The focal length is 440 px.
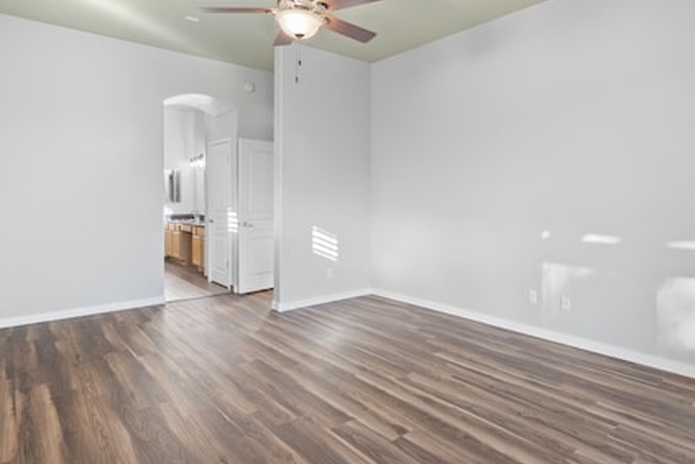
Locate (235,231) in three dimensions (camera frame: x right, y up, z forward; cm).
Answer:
(-156, 4, 648)

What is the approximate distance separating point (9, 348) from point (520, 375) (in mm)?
4521

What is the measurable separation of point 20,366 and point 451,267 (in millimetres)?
4144

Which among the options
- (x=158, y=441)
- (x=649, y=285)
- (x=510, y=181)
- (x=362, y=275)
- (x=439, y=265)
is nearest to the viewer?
(x=158, y=441)

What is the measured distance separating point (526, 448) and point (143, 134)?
210 inches

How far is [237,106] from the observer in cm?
635

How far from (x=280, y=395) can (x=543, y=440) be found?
1727 millimetres

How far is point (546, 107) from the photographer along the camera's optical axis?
408 centimetres

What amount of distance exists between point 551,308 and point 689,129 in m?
1.96

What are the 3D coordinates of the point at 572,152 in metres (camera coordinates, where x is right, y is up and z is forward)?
(2.12, 0.75, 3.89)

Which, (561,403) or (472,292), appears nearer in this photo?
(561,403)

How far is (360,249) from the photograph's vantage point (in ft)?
20.6

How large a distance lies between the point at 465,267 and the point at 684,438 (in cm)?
272

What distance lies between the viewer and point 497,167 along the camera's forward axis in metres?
4.58

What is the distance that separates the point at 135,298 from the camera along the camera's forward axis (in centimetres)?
576

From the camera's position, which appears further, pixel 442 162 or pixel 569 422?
pixel 442 162

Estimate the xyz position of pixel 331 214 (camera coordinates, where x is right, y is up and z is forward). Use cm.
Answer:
(-19, 26, 595)

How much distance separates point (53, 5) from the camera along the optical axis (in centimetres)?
447

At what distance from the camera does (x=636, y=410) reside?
2.80 m

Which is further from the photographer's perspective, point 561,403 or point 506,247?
point 506,247

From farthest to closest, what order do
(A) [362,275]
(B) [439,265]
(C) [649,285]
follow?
(A) [362,275] → (B) [439,265] → (C) [649,285]

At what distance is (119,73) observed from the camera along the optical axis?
5451 mm

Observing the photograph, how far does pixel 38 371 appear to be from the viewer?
381 cm
